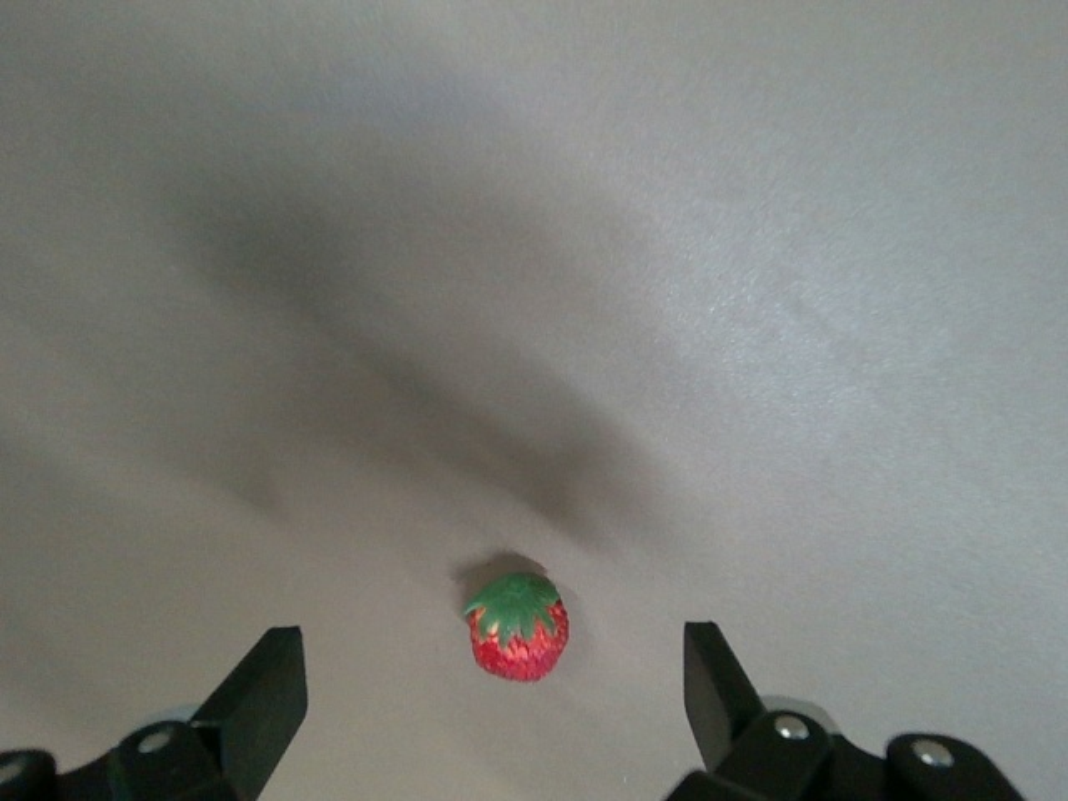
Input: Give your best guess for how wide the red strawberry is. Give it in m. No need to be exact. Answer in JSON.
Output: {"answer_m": 0.03}
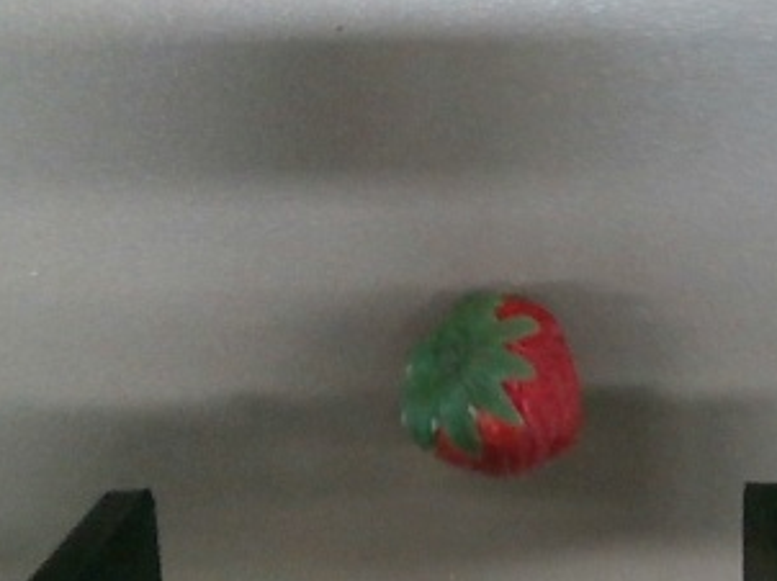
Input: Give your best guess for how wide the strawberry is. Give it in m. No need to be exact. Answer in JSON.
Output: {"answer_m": 0.03}
